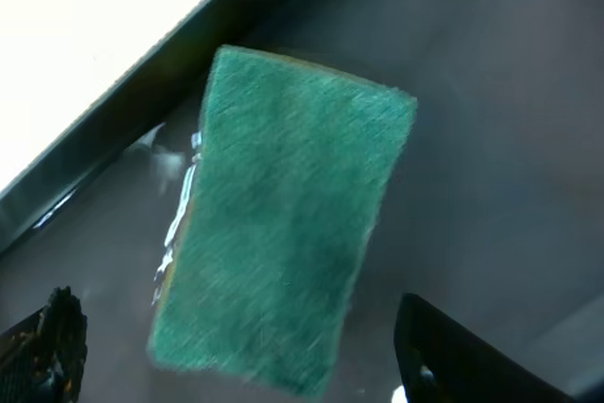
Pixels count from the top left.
- Hey, how wide's the green sponge, in centimeters? No need to be exact. Just the number.
= 5
- Is it the green sponge or the black tray that's closer to the camera?
= green sponge
- how long is the thing, the green sponge
Answer in centimeters. No need to be exact. Just the number.
= 9
